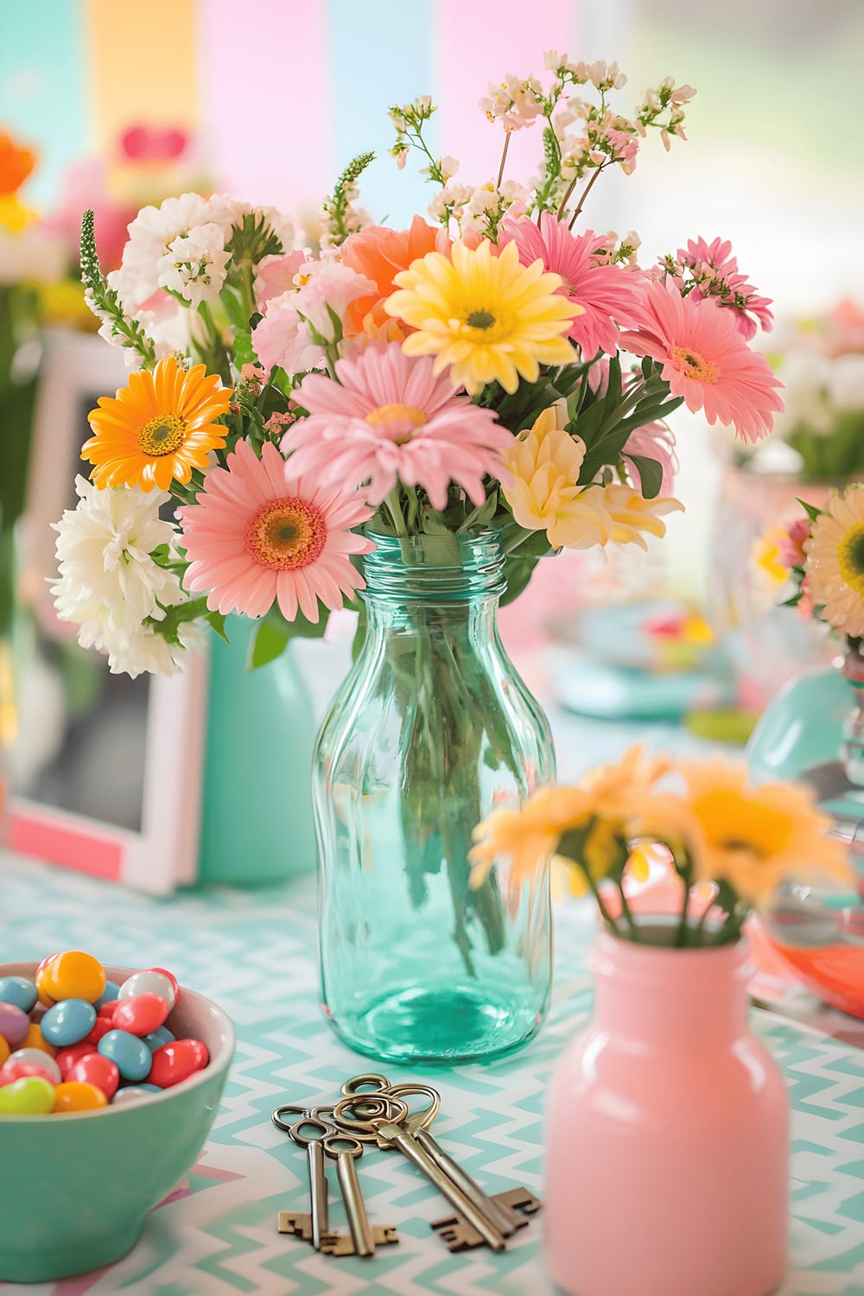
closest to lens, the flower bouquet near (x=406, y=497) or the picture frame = The flower bouquet.
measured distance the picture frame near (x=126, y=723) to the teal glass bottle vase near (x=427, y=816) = 11 in.
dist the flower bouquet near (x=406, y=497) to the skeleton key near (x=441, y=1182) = 9 in.
